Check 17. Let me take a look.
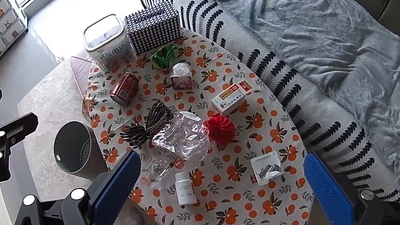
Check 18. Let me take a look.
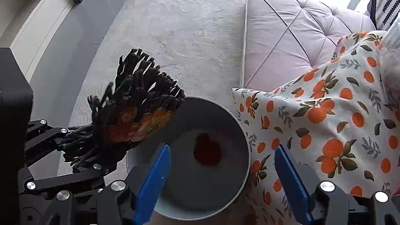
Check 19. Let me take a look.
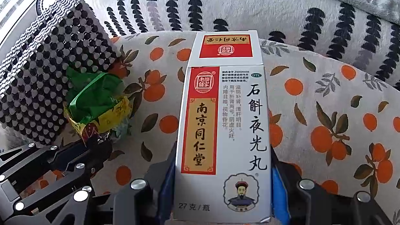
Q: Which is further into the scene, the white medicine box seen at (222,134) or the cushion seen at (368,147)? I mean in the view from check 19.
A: the cushion
